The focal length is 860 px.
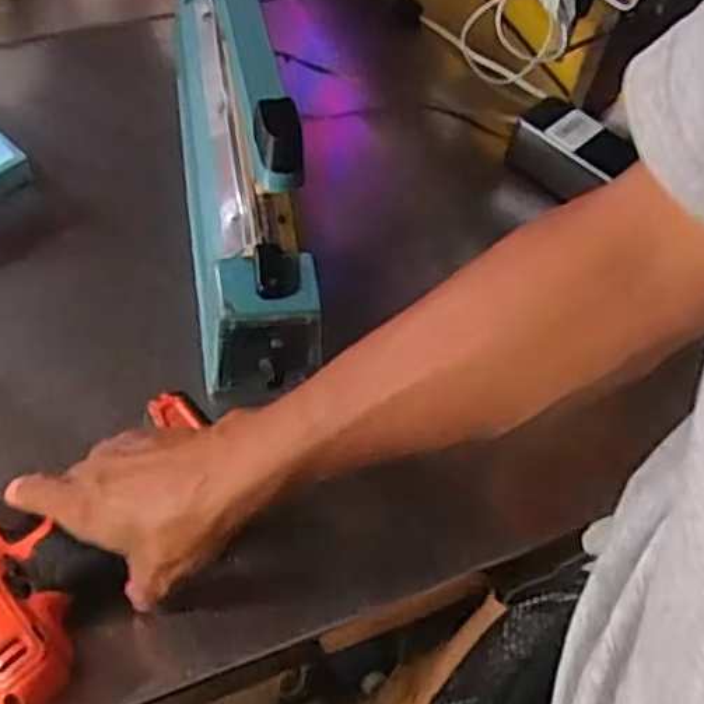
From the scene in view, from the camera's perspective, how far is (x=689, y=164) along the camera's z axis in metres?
0.286

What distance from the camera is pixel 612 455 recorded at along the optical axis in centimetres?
55.9

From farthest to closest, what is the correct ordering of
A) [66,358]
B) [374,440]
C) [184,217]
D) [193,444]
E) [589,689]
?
[184,217] > [66,358] > [193,444] > [374,440] > [589,689]

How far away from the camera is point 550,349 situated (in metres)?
0.363

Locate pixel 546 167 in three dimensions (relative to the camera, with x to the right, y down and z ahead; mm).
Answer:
(165, -158, 735)

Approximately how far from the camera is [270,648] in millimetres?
515

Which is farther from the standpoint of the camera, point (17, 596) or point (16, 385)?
point (16, 385)

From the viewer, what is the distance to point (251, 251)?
1.848 ft

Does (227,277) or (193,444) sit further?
(227,277)

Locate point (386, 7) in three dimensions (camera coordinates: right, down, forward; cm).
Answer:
(4.1, -39.9, 97.8)

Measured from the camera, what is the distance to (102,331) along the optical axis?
639 mm

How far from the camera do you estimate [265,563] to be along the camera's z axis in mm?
535

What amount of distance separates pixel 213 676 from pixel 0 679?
0.117 meters

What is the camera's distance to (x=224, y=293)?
1.777 feet

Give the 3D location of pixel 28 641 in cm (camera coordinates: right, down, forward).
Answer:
(-17.0, 15.2, 45.5)

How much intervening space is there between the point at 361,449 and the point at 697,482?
164 mm

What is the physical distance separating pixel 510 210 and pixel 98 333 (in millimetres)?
375

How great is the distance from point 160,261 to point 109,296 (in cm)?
5.1

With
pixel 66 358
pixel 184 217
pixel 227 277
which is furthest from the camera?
pixel 184 217

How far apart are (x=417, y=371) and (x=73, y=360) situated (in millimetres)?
329

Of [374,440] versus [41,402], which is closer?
[374,440]

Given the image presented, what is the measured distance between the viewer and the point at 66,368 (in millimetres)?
614

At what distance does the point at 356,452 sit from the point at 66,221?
406 millimetres
